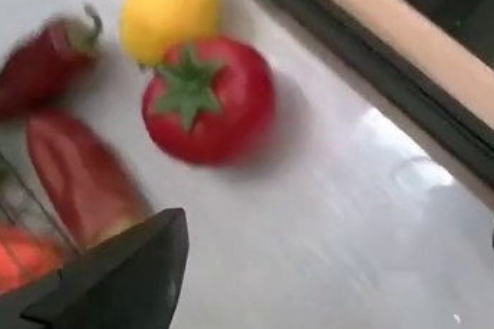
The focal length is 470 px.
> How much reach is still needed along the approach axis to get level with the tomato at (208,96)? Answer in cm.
~11.1 centimetres.
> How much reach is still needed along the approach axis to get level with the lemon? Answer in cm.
~16.2 centimetres.
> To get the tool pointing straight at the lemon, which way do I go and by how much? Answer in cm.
Left: 7.9 centimetres; up: 3.7 centimetres.
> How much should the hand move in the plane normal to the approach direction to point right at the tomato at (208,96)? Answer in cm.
Left: 5.1 centimetres; up: 0.4 centimetres.
